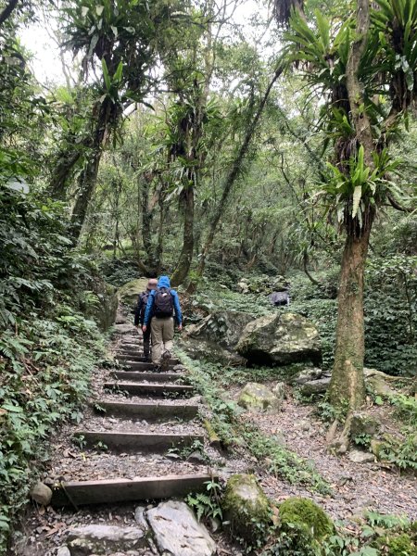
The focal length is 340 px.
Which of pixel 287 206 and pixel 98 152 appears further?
pixel 287 206

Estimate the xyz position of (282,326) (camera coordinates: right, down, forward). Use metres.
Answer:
(1.52, 1.00, 7.00)

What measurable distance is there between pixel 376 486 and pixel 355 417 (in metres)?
0.96

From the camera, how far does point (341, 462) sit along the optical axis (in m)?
4.20

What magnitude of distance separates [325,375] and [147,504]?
15.2 feet

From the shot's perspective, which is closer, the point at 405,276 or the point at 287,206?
the point at 405,276

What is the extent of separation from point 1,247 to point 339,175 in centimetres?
455

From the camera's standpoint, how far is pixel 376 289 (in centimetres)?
837

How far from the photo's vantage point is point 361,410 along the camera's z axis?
4.82 m

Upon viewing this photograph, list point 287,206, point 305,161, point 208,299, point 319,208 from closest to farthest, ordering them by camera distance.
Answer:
point 319,208 → point 208,299 → point 305,161 → point 287,206

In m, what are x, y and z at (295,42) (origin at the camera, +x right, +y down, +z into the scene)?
(1.71, -4.66, 6.71)

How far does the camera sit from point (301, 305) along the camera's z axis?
9.93m

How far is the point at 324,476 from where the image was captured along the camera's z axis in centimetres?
380

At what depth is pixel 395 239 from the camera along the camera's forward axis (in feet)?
28.5

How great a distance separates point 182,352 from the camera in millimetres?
6781

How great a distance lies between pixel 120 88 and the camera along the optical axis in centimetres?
709

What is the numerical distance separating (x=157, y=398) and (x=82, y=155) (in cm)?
531

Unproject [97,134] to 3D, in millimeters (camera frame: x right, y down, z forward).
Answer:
(-2406, -3111, 7371)

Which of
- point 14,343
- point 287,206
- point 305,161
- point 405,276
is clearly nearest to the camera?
point 14,343

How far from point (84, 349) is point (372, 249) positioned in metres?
7.63

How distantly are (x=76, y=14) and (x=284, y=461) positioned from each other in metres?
8.91

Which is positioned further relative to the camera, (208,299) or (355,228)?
(208,299)

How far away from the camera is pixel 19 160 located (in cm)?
367
